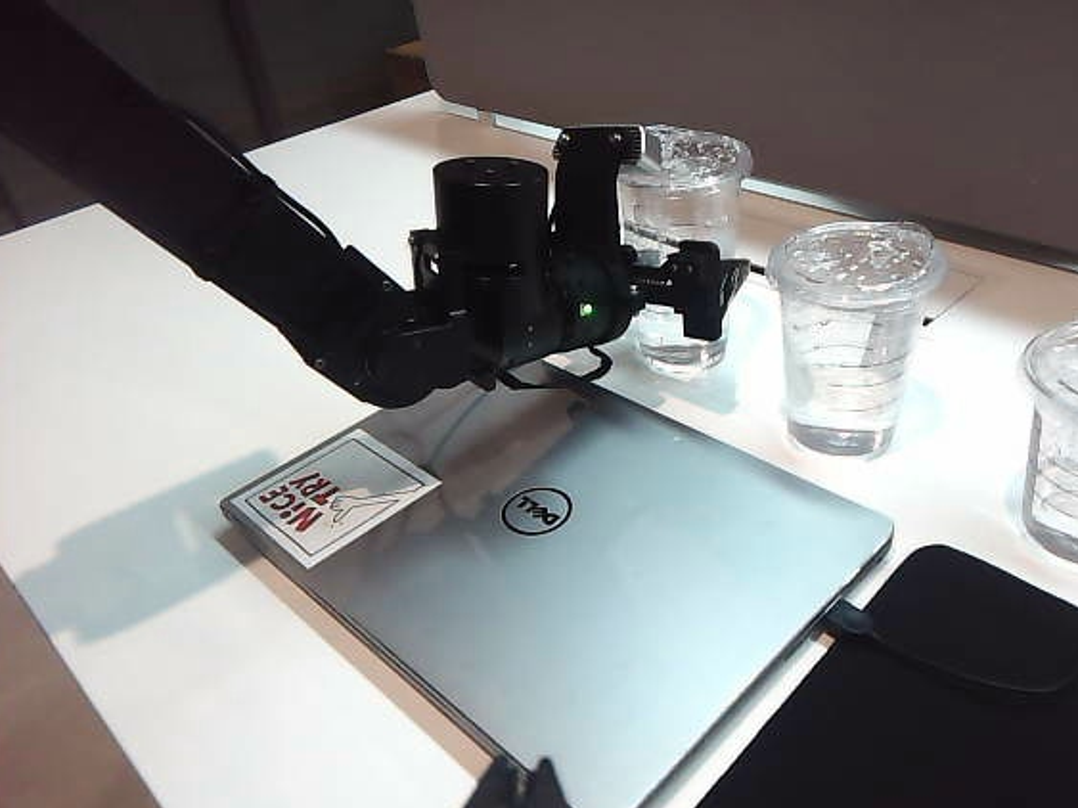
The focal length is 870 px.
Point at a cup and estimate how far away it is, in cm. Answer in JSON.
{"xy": [851, 278], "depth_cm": 47.0}
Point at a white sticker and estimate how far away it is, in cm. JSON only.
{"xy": [353, 483], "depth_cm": 53.1}
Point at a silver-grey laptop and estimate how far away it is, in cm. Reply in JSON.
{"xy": [604, 569], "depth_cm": 45.6}
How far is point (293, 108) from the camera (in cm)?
264.5
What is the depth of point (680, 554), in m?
0.46
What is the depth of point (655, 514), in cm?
48.7
